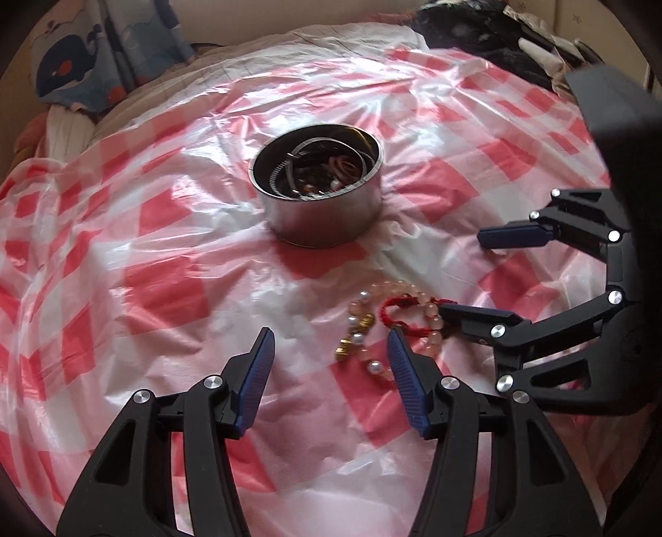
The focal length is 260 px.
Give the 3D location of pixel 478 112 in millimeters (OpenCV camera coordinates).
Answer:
(190, -201, 239)

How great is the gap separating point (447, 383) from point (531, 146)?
26.8 centimetres

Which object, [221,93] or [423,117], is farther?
[221,93]

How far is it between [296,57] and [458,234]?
0.64 metres

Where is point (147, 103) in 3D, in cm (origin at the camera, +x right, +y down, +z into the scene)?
(-46.6, -42.5, 42.2)

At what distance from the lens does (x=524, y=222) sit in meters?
0.13

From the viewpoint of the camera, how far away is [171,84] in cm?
44.0

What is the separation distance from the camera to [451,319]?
0.440ft

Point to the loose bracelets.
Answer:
(388, 319)

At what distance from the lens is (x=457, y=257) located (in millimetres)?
158

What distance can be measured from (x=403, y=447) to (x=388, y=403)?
2.7 cm

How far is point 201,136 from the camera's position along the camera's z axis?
0.28m

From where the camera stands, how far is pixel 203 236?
0.18m

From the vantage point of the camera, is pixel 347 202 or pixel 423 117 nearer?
pixel 347 202

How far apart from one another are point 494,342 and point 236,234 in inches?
7.28

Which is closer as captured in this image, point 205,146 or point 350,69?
point 205,146

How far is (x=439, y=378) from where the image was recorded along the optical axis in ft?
0.26

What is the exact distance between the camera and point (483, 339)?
11.0 cm
